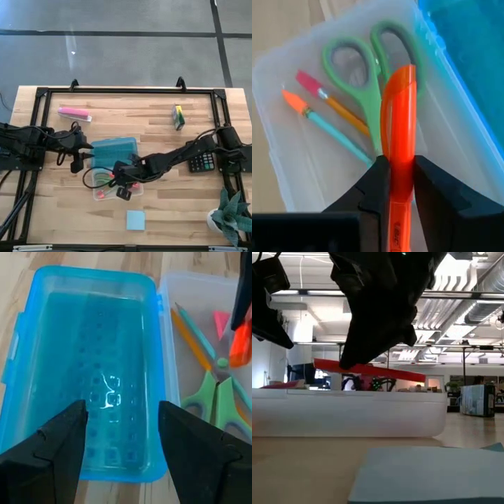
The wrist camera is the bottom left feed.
<question>Tell me the sideways distance I'd have to cover to line up with the blue lid near column 87, row 361.</question>
<answer>left by 2.8cm</answer>
<question>How far to go forward till I'm level with the blue lid near column 87, row 361?</question>
<answer>around 14.9cm</answer>
